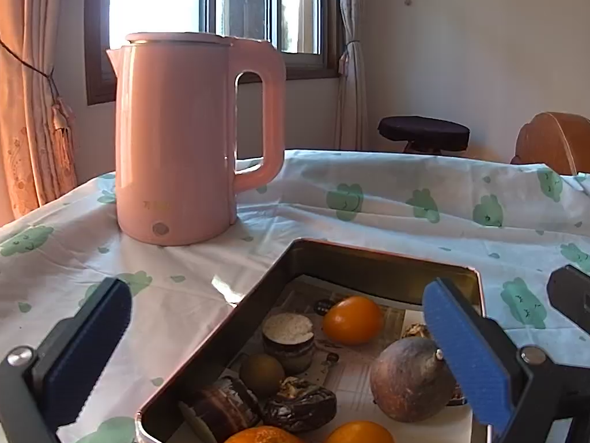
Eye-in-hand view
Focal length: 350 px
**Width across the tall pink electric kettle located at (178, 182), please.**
about 18.2 cm

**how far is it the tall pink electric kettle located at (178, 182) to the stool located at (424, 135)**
about 190.5 cm

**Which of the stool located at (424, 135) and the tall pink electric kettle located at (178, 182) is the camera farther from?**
the stool

